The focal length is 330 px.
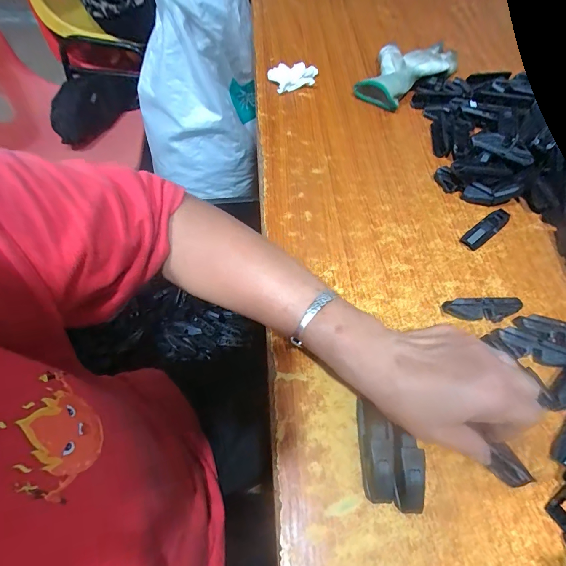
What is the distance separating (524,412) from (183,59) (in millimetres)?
785

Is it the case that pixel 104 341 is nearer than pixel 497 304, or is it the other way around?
pixel 497 304

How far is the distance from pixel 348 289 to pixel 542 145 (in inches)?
11.50

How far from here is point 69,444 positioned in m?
0.188

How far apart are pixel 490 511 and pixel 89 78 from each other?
122.1 cm

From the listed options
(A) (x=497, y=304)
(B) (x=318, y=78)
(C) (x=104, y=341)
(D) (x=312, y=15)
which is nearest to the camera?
(A) (x=497, y=304)

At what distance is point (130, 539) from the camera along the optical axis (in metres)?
0.211

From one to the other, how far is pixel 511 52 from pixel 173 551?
2.845ft

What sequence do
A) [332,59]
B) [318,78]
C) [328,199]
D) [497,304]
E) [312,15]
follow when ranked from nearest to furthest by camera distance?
[497,304]
[328,199]
[318,78]
[332,59]
[312,15]

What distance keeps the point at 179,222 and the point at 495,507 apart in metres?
0.329

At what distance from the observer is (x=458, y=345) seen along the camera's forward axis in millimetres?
244

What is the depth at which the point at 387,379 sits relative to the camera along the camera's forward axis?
23.6cm

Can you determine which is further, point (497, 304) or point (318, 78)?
point (318, 78)

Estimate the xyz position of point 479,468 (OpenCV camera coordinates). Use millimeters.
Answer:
(157, 148, 266)

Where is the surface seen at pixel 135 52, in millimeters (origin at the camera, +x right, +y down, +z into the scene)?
(-444, -697, 1004)

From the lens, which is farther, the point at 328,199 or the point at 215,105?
the point at 215,105

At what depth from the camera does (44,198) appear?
0.622ft

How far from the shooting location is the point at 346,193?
16.17 inches

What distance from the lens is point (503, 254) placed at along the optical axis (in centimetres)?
37.7

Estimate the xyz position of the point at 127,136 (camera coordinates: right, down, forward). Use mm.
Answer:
(-477, -450, 1019)

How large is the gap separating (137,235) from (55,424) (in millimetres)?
129

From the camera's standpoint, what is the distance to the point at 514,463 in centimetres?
25.3

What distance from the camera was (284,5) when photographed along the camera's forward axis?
25.82 inches
